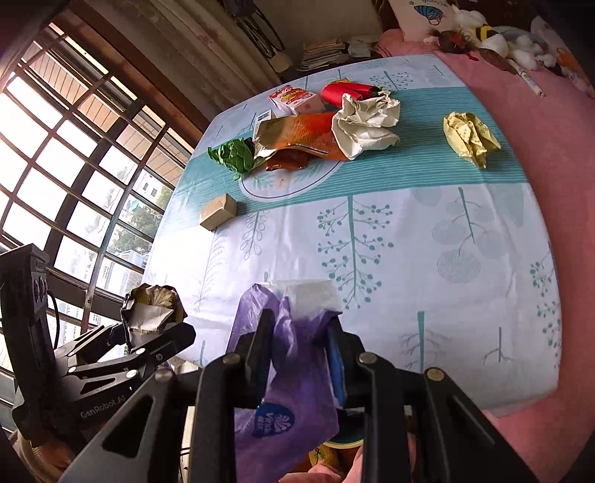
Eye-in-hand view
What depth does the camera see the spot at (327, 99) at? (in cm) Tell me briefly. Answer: 32 cm or so.
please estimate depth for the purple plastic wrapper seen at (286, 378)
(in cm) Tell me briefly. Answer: Its depth is about 9 cm.
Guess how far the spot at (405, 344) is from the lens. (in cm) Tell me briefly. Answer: I'd say 18 cm.
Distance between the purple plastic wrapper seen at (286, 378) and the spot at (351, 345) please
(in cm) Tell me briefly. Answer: It comes to 3 cm.
